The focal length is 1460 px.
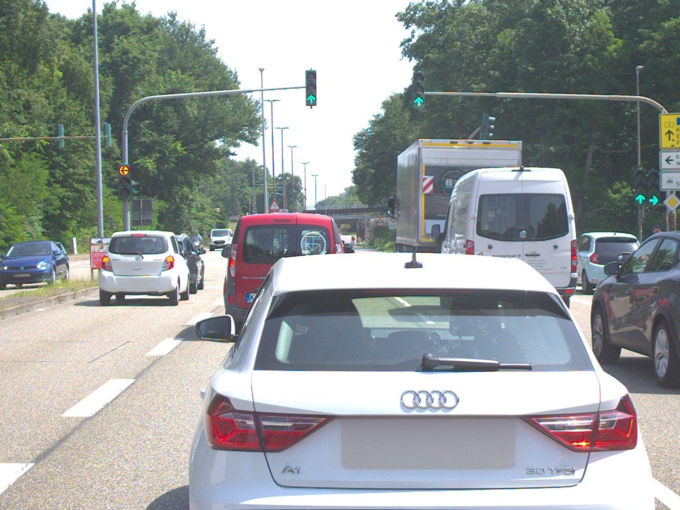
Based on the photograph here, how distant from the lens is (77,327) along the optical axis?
2265 cm

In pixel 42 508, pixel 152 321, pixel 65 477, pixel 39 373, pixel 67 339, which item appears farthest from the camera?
pixel 152 321

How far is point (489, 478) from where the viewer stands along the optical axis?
4.91 metres

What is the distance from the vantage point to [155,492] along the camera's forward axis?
8.48 metres

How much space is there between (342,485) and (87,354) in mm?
13491

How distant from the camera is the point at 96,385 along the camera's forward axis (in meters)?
14.3

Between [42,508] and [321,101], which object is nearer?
[42,508]

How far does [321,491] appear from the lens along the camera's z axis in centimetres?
486

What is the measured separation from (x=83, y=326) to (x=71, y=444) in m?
12.7

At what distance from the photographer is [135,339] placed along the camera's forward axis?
20.3m

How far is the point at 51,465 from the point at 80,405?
3199 mm

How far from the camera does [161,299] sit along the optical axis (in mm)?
31481

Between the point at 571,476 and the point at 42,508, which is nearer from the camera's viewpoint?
the point at 571,476

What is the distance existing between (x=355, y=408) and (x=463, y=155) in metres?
31.6

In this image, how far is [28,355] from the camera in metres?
17.7

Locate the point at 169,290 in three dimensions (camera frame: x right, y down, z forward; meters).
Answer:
(-3.44, 0.71, 29.44)

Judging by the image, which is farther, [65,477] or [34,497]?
[65,477]

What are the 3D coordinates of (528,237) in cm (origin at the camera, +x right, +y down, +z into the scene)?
(318, -30, 2459)

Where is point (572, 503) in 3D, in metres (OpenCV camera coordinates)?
(0.78, 0.83, 4.89)

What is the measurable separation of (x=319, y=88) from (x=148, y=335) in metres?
26.2

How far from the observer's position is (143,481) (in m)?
8.84

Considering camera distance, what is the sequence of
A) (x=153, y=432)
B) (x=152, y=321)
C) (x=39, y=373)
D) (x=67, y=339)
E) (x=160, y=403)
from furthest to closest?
(x=152, y=321)
(x=67, y=339)
(x=39, y=373)
(x=160, y=403)
(x=153, y=432)

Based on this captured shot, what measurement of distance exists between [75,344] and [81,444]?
927 cm
